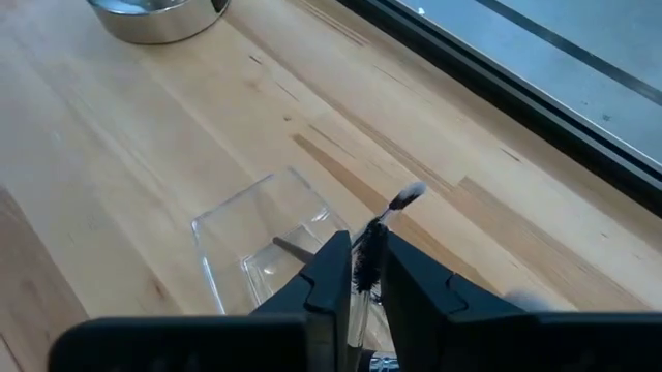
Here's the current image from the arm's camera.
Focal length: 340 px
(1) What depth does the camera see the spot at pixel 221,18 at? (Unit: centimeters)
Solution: 32.1 cm from the camera.
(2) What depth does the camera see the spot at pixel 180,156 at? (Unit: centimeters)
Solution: 25.7 cm from the camera.
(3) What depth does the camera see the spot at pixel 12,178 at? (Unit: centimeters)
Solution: 24.9 cm from the camera.
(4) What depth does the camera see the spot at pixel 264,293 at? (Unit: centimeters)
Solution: 21.3 cm from the camera.
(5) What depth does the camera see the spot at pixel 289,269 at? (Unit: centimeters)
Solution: 22.0 cm from the camera.
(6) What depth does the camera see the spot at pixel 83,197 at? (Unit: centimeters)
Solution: 24.2 cm from the camera.
